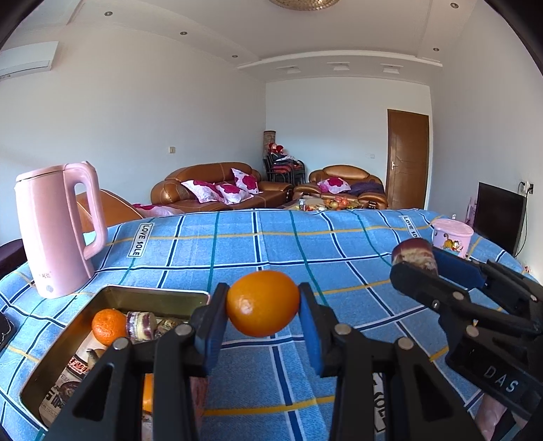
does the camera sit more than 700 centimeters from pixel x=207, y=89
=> No.
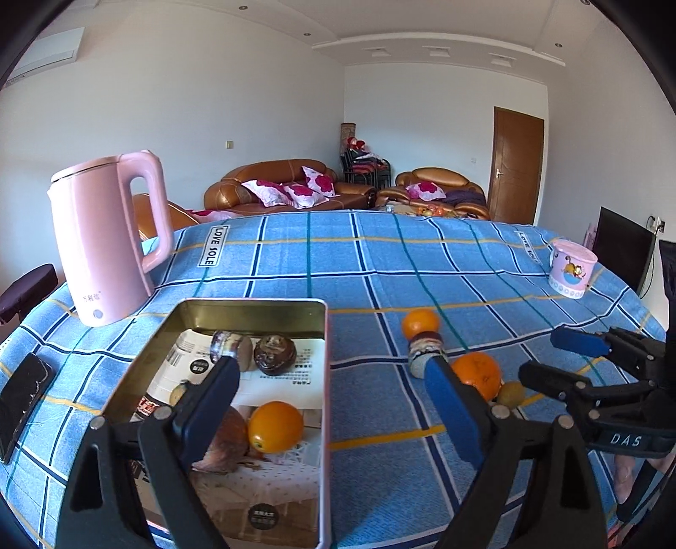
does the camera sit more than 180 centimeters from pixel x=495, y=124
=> Yes.
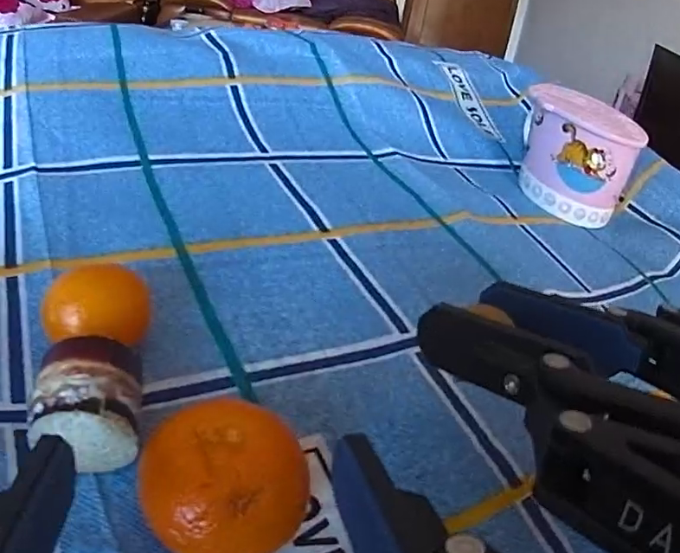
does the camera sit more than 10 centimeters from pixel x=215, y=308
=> Yes.
